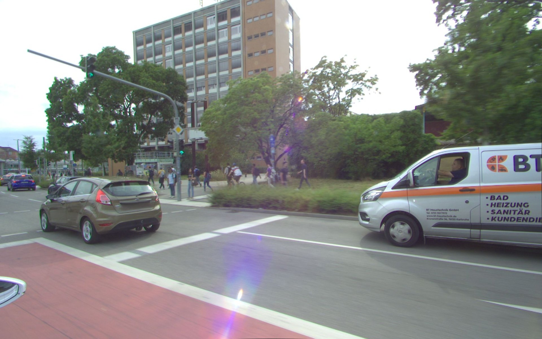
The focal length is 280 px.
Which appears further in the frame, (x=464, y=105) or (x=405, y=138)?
(x=405, y=138)

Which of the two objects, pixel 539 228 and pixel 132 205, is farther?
pixel 132 205

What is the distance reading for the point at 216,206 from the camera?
12.2 meters

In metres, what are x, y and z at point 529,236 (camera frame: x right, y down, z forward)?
(4.29, 0.98, 4.59)

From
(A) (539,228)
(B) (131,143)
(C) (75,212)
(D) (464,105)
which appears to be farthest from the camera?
(B) (131,143)

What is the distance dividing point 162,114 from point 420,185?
149ft

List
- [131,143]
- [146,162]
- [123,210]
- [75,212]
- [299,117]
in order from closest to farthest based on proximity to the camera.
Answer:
1. [123,210]
2. [75,212]
3. [299,117]
4. [146,162]
5. [131,143]

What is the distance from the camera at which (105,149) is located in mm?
19443

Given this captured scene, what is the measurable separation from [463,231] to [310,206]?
5.03 metres

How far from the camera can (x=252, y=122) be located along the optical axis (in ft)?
60.8

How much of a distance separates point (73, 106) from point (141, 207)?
4455cm

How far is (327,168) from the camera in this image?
26.0 metres

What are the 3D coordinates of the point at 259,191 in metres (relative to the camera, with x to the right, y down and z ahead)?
(-0.50, 0.68, 11.68)

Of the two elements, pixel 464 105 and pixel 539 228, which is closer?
pixel 539 228

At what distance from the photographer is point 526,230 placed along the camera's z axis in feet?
15.0

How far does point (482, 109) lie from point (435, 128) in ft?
141

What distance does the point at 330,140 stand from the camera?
57.0ft

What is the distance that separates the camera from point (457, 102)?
7897 mm

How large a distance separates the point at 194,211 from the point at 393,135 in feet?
53.3

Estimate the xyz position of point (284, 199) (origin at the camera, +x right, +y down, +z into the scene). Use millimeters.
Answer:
(498, 871, 10322)

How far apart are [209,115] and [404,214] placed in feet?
48.4

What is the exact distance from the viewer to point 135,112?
140ft

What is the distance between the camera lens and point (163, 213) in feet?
21.7
